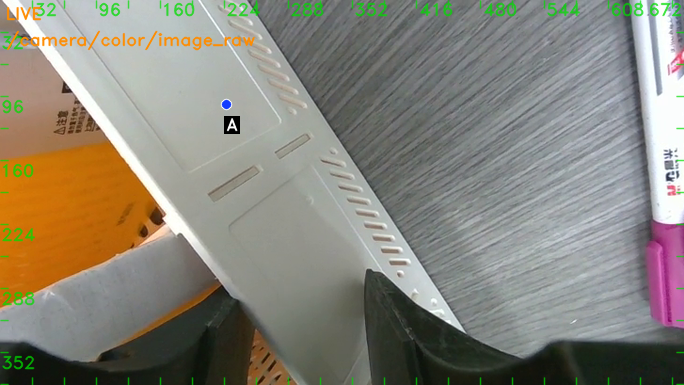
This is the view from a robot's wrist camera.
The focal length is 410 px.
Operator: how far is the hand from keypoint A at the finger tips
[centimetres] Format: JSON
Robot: {"estimate_cm": 6.6}
